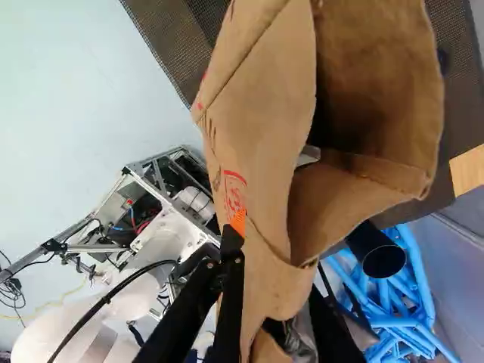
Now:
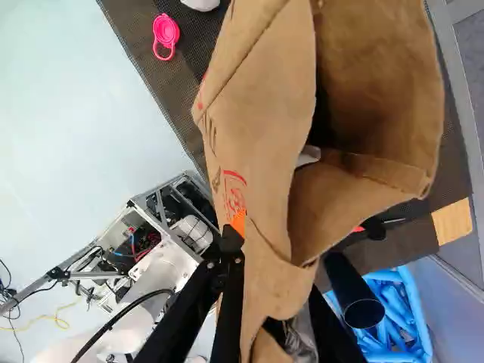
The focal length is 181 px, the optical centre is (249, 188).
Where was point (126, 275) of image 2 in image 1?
[128, 248]
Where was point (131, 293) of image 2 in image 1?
[135, 261]
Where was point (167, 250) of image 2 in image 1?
[169, 219]
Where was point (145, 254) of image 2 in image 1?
[146, 225]
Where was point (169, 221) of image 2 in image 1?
[169, 194]
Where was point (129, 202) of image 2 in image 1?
[125, 169]
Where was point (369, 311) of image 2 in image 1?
[387, 260]
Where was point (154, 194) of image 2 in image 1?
[151, 163]
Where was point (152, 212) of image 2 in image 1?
[150, 180]
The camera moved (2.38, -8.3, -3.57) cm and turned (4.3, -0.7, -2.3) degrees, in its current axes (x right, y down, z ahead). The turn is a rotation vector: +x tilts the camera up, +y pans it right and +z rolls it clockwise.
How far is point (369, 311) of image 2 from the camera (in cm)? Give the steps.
Match in image 1: (387, 260)
Lens distortion: small
Corrected for the turn = (387, 260) rotated by (-4.3, 0.7, 2.3) degrees = (392, 283)
Parallax in y = 283 − 311 = -28 px
Pixels from centre = 283 − 188 = 95 px
Depth = (focal length × move down − pixels from centre × move ahead) / parallax = (181 × (-8.3) − 95 × (-3.57)) / (-28) = (-1502.3 − (-339.15)) / (-28) = -1163.15 / (-28) = 41.5 cm
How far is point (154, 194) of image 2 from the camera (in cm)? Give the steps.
Match in image 1: (151, 163)
Lens distortion: small
Corrected for the turn = (151, 163) rotated by (-4.3, 0.7, 2.3) degrees = (155, 173)
Parallax in y = 173 − 194 = -21 px
Pixels from centre = 173 − 188 = -15 px
Depth = (focal length × move down − pixels from centre × move ahead) / parallax = (181 × (-8.3) − (-15) × (-3.57)) / (-21) = (-1502.3 − 53.55) / (-21) = -1555.85 / (-21) = 74.1 cm
